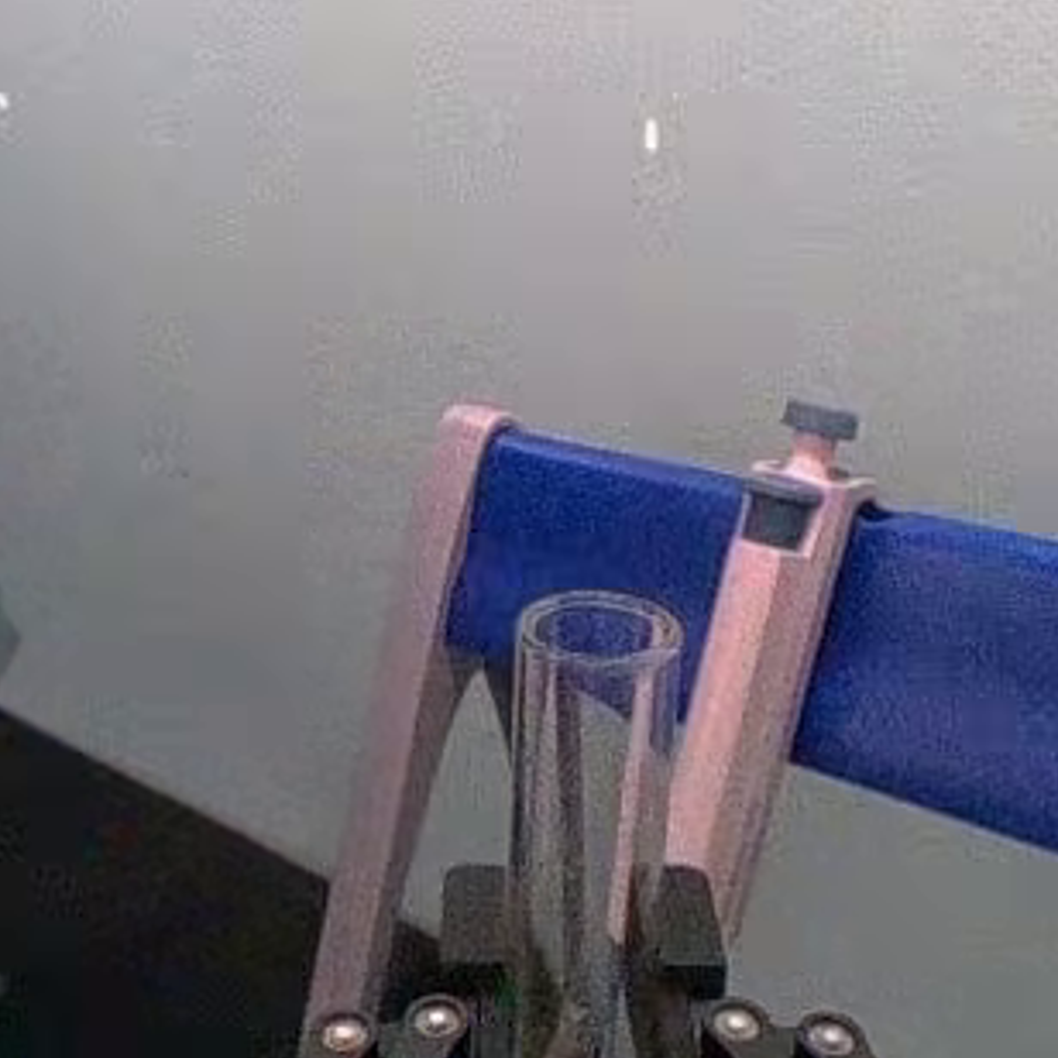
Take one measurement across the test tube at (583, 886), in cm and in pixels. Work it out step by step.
Actual size ~ 1.5 cm
Edges: (509, 883), (653, 889)
Size in pixels = sqrt((653 - 509)**2 + (889 - 883)**2) = 144 px
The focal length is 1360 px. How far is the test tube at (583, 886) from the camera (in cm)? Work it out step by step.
Distance = focal length * actual size / size in pixels = 1360 * 1.5 / 144 = 14.2 cm
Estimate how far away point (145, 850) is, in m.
0.699
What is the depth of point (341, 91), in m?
0.589
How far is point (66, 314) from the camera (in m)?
0.752
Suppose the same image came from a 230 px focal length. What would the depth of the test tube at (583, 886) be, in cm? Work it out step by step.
Distance = focal length * actual size / size in pixels = 230 * 1.5 / 144 = 2.4 cm
